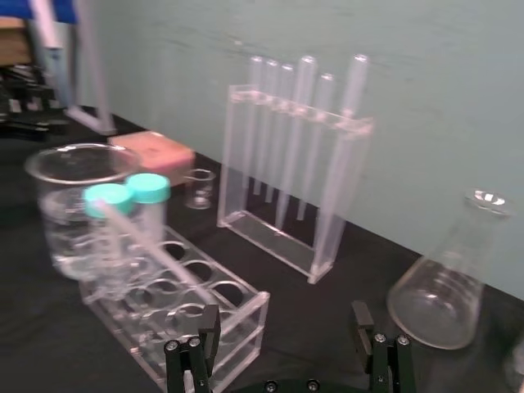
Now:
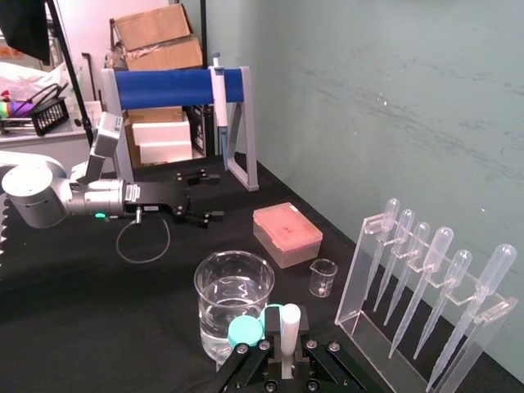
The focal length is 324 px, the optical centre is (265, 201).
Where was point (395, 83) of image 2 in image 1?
[245, 20]
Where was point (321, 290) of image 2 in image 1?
[199, 199]
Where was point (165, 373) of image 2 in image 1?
[5, 308]
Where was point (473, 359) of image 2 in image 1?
[348, 196]
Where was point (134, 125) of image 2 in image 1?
out of view
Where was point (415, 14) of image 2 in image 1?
out of view
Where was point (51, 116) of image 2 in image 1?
out of view
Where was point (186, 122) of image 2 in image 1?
hidden
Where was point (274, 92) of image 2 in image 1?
[121, 52]
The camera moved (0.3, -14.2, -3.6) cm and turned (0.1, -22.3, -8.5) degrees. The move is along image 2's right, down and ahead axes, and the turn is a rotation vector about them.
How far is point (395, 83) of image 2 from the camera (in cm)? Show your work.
Same point in image 1: (245, 20)
Lens distortion: small
Corrected for the turn = (245, 20) rotated by (-0.1, 22.3, 8.5) degrees = (405, 17)
Disparity in y = 17 - 83 = -66 px
Pixels from centre = 17 - 201 = -184 px
Depth = (focal length × move down - pixels from centre × move ahead) / disparity = (324 × (-14.2) - (-184) × (-3.6)) / (-66) = (-4600.8 - 662.4) / (-66) = -5263.2 / (-66) = 79.7 cm
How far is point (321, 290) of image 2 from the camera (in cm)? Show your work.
Same point in image 1: (199, 199)
Lens distortion: small
Corrected for the turn = (199, 199) rotated by (-0.1, 22.3, 8.5) degrees = (327, 199)
Disparity in y = 199 - 290 = -91 px
Pixels from centre = 199 - 201 = -2 px
Depth = (focal length × move down - pixels from centre × move ahead) / disparity = (324 × (-14.2) - (-2) × (-3.6)) / (-91) = (-4600.8 - 7.2) / (-91) = -4608 / (-91) = 50.6 cm
